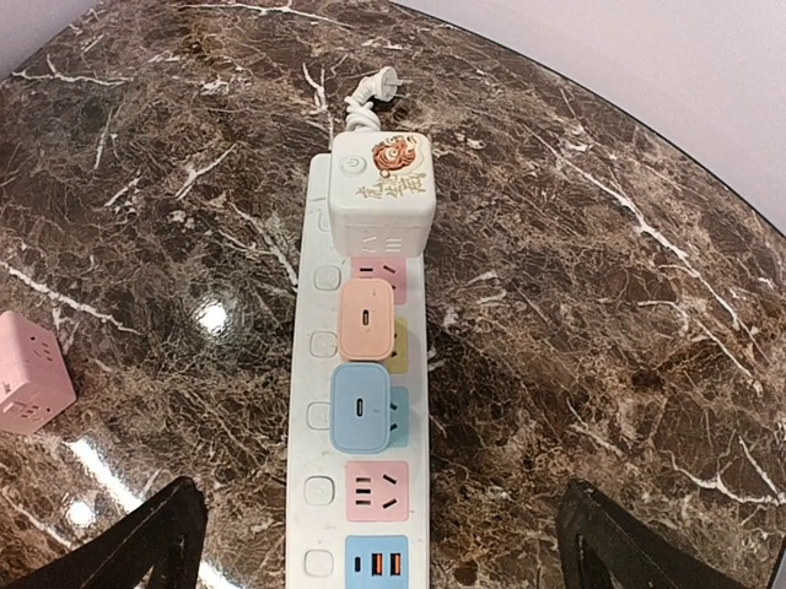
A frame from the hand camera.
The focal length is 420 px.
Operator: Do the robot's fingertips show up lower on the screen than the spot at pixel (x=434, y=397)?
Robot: Yes
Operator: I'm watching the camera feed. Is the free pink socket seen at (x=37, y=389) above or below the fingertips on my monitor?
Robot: Above
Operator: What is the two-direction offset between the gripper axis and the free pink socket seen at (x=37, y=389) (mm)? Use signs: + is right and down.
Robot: [-220, 54]
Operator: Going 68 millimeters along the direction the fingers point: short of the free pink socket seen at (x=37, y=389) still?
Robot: Yes
